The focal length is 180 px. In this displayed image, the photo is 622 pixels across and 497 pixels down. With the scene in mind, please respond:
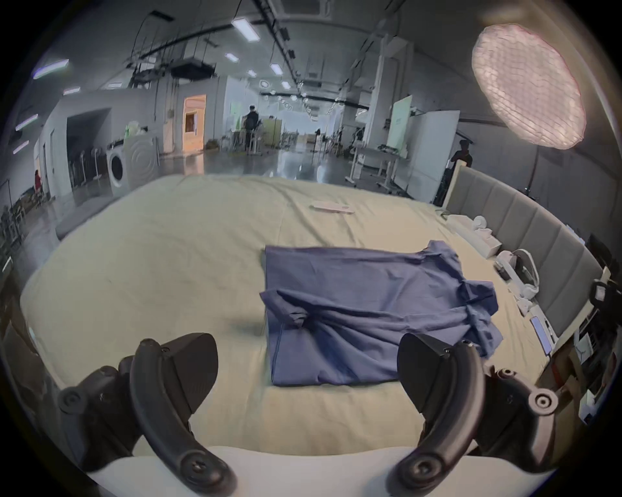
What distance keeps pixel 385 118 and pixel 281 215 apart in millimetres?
6060

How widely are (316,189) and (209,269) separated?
26.41 inches

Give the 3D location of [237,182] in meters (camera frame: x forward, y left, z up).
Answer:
(0.818, 0.360, 0.328)

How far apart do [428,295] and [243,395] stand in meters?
0.400

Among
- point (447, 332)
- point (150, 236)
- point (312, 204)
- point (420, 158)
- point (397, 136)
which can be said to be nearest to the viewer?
point (447, 332)

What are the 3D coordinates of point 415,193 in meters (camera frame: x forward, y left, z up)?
(3.077, -1.996, 1.072)

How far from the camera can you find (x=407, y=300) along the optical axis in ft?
1.094

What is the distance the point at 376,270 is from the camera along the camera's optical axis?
39.8 cm

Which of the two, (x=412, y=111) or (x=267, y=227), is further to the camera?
(x=412, y=111)

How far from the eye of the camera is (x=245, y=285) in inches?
12.17

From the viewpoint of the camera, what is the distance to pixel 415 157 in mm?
3042

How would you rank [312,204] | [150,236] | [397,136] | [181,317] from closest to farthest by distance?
1. [181,317]
2. [150,236]
3. [312,204]
4. [397,136]

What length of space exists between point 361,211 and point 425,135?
336.9cm

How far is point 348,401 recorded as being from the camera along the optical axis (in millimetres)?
173

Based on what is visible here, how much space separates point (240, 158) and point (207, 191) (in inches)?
174.81

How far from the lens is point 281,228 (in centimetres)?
49.4

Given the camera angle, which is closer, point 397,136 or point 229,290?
point 229,290

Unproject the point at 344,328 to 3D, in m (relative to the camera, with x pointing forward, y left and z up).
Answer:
(0.244, -0.048, -0.114)

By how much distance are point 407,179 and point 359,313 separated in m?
4.044

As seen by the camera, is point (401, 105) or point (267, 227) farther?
point (401, 105)

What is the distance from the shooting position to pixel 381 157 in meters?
2.937

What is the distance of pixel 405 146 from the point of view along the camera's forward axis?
10.774 ft

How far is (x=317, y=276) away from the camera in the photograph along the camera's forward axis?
350 mm
